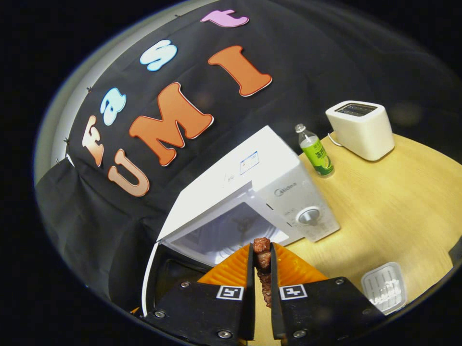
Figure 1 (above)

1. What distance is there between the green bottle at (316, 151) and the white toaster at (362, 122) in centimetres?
16.5 centimetres.
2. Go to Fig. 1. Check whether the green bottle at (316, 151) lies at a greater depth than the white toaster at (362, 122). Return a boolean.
True
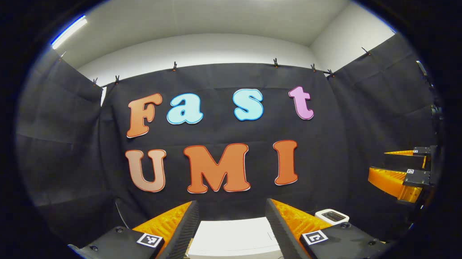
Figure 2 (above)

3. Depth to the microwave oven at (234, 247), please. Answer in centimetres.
29.4 centimetres.
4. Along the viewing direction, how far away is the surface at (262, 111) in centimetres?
85.5 centimetres.
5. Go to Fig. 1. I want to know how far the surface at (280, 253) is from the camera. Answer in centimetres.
11.1 centimetres.
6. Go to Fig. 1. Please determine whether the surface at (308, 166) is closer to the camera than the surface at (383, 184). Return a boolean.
False
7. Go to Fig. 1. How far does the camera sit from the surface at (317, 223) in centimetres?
22.9 centimetres.
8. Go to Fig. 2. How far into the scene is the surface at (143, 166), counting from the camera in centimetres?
72.7 centimetres.
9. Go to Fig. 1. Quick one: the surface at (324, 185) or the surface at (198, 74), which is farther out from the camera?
The surface at (198, 74).
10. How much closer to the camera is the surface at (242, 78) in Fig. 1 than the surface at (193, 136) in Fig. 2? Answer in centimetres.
29.4 centimetres.
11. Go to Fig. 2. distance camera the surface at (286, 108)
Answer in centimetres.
87.1 centimetres.
